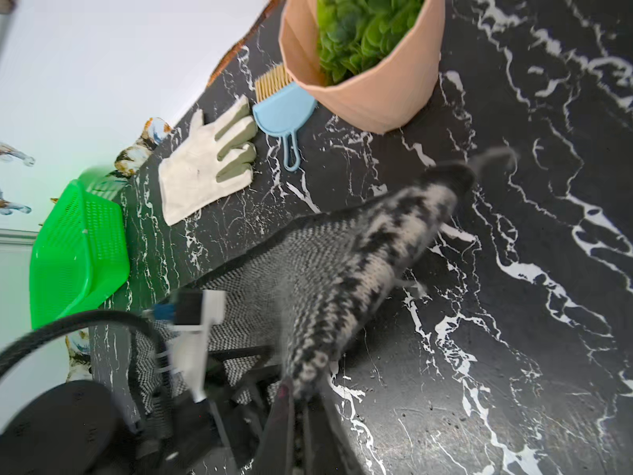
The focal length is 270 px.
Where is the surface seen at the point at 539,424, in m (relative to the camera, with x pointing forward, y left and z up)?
(0.231, -0.185, -0.146)

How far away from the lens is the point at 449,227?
27.7 centimetres

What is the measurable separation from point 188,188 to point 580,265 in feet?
1.795

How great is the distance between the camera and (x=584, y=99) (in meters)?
0.235

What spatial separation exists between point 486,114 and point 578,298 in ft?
0.554

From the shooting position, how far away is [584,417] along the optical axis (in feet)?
0.719

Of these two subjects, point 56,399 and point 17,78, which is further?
point 17,78

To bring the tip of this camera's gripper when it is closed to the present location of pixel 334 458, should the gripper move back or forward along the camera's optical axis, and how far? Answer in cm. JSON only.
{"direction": "back", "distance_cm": 3.5}

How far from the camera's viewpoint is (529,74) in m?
0.255

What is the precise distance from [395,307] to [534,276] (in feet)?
0.406

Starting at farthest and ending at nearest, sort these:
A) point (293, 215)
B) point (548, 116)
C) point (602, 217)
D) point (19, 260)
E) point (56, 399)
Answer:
1. point (19, 260)
2. point (293, 215)
3. point (548, 116)
4. point (602, 217)
5. point (56, 399)

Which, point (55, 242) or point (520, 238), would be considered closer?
point (520, 238)

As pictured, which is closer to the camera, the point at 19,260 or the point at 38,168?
the point at 38,168

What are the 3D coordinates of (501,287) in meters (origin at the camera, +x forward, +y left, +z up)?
(0.252, -0.167, -0.042)

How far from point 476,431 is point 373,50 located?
32.7cm

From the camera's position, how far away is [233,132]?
0.436 m

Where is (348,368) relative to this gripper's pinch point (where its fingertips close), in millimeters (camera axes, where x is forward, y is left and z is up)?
(223, -42, -94)

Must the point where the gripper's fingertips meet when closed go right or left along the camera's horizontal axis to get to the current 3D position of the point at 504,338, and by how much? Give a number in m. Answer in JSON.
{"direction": "right", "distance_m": 0.173}

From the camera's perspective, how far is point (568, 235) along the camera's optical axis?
233mm

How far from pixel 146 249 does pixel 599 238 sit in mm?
705

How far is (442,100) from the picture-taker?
0.947ft

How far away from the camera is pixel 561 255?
0.234 m

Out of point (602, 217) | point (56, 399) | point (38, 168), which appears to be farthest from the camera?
point (38, 168)

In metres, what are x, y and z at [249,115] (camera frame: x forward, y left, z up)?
(0.437, 0.113, 0.188)

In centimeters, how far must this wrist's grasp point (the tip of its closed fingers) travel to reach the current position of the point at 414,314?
22.1

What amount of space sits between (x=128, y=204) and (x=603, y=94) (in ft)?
2.675

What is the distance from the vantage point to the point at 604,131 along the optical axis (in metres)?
0.228
